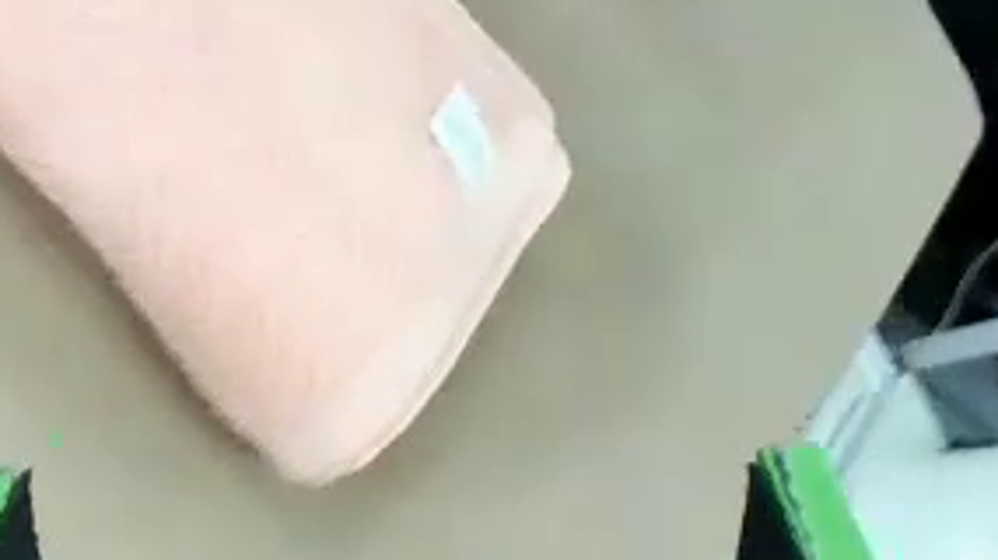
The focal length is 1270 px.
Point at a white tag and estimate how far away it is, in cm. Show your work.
Position in the image: (456, 127)
Edges: (444, 102), (489, 177)
Span in the image = √((489 − 444)² + (177 − 102)²) = 87 px
True span ≈ 3.3 cm
Depth = focal length × true span / span in the image = 1270 × 3.3 / 87 = 48.2 cm
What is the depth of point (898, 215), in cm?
77.7
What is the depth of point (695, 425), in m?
0.594
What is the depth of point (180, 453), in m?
0.427
